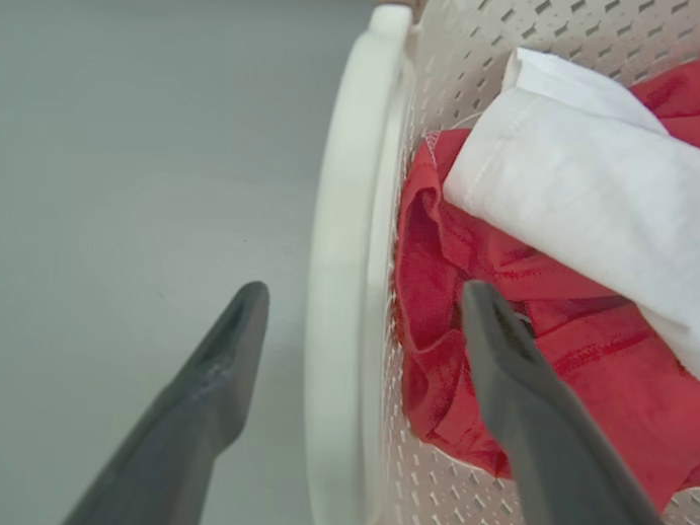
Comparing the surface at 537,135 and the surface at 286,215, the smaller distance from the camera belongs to the surface at 537,135.
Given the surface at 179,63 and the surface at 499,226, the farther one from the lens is the surface at 179,63.
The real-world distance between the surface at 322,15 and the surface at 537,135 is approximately 16.4 centimeters.
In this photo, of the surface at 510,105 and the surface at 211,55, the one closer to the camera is the surface at 510,105.
